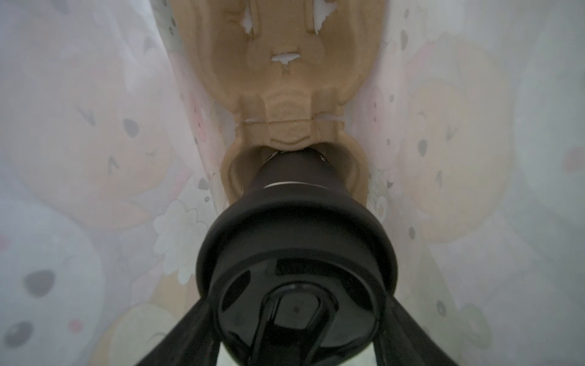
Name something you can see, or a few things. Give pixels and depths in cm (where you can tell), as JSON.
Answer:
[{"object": "brown pulp carrier", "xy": [284, 79], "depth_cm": 12.5}, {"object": "black lid", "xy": [296, 250]}]

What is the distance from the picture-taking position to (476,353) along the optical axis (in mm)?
180

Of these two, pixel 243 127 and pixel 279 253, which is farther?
pixel 243 127

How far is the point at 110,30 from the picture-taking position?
0.140 m

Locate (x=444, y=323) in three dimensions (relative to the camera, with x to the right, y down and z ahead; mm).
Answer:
(141, 128, 193)

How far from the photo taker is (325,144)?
14.9cm

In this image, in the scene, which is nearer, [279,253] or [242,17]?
[279,253]

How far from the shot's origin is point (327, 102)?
0.133 meters

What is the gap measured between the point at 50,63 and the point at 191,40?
124mm

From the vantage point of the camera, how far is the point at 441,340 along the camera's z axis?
0.641 ft

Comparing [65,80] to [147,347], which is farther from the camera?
[147,347]

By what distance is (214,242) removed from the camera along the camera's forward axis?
82 millimetres

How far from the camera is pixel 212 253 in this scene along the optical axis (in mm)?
84

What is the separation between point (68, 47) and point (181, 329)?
195 millimetres

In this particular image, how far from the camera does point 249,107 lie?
126 mm

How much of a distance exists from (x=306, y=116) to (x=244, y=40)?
0.058 m

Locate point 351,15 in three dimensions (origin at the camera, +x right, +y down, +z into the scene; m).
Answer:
(0.033, -0.087, 0.118)

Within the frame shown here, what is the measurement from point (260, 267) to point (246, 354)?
0.044 meters
